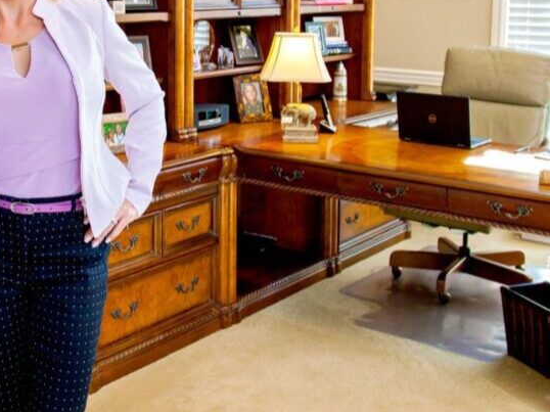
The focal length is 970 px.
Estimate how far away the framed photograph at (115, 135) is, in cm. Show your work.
Opposite edges: (115, 113), (115, 154)
Actual size ≈ 15.8 cm
Size in pixels = 154 − 113 = 41 px
Distance from the camera = focal length × actual size / size in pixels = 970 × 15.8 / 41 = 373.8 cm
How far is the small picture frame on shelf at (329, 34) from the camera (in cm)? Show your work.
Opposite edges: (313, 21), (343, 21)
Actual size ≈ 17.4 cm
Size in pixels = 343 − 313 = 30 px
Distance from the camera = focal length × actual size / size in pixels = 970 × 17.4 / 30 = 562.6 cm
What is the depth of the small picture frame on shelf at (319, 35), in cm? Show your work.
Opposite edges: (304, 21), (326, 51)
Actual size ≈ 20.5 cm
Size in pixels = √((326 − 304)² + (51 − 21)²) = 37 px
Distance from the camera = focal length × actual size / size in pixels = 970 × 20.5 / 37 = 537.4 cm
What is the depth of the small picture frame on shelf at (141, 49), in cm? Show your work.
Opposite edges: (145, 35), (150, 69)
Actual size ≈ 14.7 cm
Size in pixels = √((150 − 145)² + (69 − 35)²) = 34 px
Distance from the camera = focal length × actual size / size in pixels = 970 × 14.7 / 34 = 419.4 cm
